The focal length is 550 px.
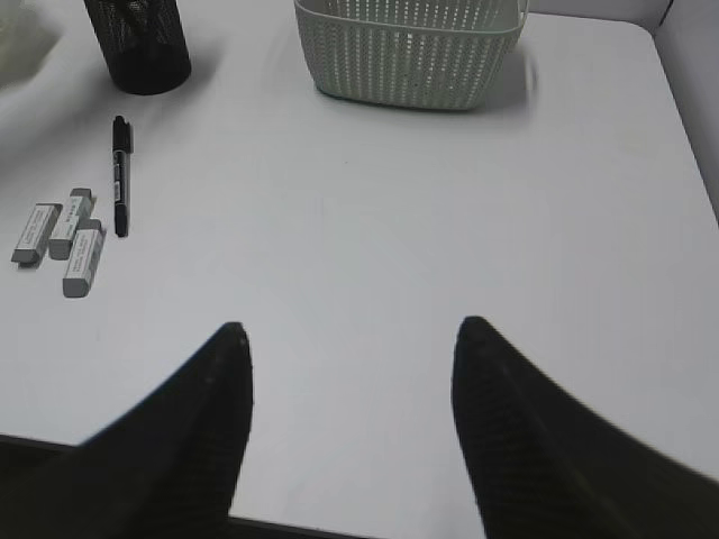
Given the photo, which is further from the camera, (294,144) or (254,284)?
(294,144)

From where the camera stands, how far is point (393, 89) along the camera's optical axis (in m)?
0.517

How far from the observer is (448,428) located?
1.127ft

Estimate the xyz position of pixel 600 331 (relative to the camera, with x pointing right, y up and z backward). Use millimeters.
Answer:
(167, -58, -389)

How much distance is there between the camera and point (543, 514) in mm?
73

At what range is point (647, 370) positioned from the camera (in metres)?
0.372

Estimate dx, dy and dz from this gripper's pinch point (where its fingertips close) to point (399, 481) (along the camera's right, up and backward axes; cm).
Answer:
(2.3, -11.0, -20.2)

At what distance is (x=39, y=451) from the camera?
1.075ft

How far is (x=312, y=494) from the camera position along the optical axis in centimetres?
31.7

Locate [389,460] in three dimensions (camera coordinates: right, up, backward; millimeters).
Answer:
(16, -127, -330)

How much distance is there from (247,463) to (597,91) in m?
0.481

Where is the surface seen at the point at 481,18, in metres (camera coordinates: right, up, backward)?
(0.123, 0.237, -0.571)

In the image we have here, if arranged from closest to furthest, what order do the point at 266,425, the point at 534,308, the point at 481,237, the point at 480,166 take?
the point at 266,425 → the point at 534,308 → the point at 481,237 → the point at 480,166

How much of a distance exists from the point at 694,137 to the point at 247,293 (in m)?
0.460

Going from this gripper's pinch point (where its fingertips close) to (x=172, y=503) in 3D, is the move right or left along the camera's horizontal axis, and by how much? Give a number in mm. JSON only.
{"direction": "left", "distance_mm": 23}

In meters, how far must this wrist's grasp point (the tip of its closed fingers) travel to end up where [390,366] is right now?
0.252

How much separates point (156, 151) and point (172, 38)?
11.5cm

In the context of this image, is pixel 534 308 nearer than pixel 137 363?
No

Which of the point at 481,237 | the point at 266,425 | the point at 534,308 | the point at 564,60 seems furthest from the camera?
the point at 564,60

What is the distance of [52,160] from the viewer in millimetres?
476

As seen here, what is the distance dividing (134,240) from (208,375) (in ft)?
1.200

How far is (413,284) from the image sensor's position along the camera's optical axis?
40.8cm

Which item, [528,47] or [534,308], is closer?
[534,308]

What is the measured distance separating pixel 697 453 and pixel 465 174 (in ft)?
0.867

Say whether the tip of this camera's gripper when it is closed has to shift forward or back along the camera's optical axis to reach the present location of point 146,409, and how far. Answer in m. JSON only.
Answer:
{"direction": "back", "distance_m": 0.038}

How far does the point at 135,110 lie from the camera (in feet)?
1.707

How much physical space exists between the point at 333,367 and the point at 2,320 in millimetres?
229
